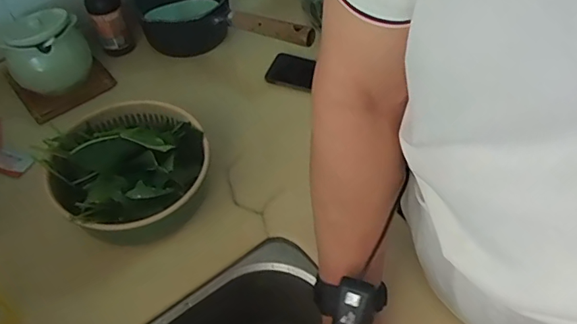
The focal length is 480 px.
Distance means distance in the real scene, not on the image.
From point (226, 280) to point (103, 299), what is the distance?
0.148 m

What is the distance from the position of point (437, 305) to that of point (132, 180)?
39.5 centimetres

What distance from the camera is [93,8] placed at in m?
0.774

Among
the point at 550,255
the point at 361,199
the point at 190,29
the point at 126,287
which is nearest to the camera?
the point at 550,255

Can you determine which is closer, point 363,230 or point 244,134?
point 363,230

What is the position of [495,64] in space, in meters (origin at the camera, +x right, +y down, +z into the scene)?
(0.112, -0.053, 0.258)

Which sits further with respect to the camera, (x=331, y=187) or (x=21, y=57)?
(x=21, y=57)

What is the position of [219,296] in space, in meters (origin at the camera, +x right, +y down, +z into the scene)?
(-0.088, 0.172, 0.608)

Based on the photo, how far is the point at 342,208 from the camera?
438 mm

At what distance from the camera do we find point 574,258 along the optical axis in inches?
11.61

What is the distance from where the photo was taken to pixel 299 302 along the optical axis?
2.117ft

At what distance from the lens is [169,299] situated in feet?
1.923

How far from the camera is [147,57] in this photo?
851 mm

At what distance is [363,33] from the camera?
1.188ft

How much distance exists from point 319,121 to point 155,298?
1.074ft

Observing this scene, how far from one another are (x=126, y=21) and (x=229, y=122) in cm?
28.5

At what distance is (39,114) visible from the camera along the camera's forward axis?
73.9cm

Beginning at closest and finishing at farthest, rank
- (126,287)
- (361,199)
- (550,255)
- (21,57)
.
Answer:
(550,255) → (361,199) → (126,287) → (21,57)

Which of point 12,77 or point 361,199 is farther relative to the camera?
point 12,77

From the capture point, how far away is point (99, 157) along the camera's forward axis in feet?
1.945

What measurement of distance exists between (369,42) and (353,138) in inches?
3.36

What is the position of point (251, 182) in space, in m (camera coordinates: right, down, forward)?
(-0.053, 0.029, 0.681)

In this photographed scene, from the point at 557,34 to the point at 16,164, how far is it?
70.5 centimetres
